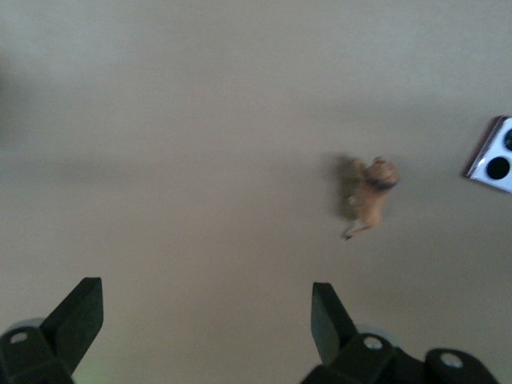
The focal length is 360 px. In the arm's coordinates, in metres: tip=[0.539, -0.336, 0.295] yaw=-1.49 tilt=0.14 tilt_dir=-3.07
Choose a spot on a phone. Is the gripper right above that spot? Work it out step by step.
Phone: at (495, 167)
Spot straight below the gripper: (221, 163)
Gap right in the image ≈ 0.344 m
Gap up in the image ≈ -0.009 m
Image right, in the arm's axes = (cos(yaw), sin(yaw)) = (cos(-1.49), sin(-1.49)) = (0.081, -0.997)
Image up, in the arm's axes = (-sin(yaw), cos(yaw)) = (0.997, 0.081)
Move = gap right × image right + gap up × image up = 0.344 × (0.081, -0.997) + (-0.009) × (0.997, 0.081) = (0.019, -0.344) m
Target = tip + move = (0.539, -0.336) + (0.019, -0.344) = (0.558, -0.680) m
Distance to move = √(0.019² + (-0.344)²) = 0.345 m
Lined up (within 0.02 m)? 0.345 ≥ 0.02, so no
